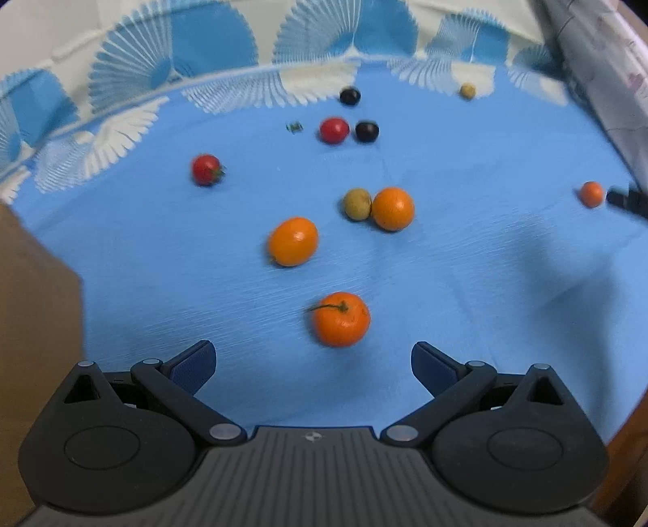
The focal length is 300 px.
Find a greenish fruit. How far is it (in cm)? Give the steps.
Pixel: (357, 204)
Opposite edges: (341, 205), (371, 205)
Size in pixels = 371 - 341 = 30 px
True size ~ 2.6 cm
Distance from the camera = focal length * true size / size in pixels = 300 * 2.6 / 30 = 26.0 cm
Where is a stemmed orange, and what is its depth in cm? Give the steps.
Pixel: (341, 319)
Opposite edges: (310, 319), (370, 319)
Size in pixels = 370 - 310 = 60 px
True size ~ 4.1 cm
Distance from the camera = focal length * true size / size in pixels = 300 * 4.1 / 60 = 20.5 cm
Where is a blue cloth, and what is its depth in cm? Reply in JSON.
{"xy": [466, 284], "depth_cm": 23.1}
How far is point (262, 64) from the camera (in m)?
0.392
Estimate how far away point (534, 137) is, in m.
0.344
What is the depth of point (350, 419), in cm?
18.4
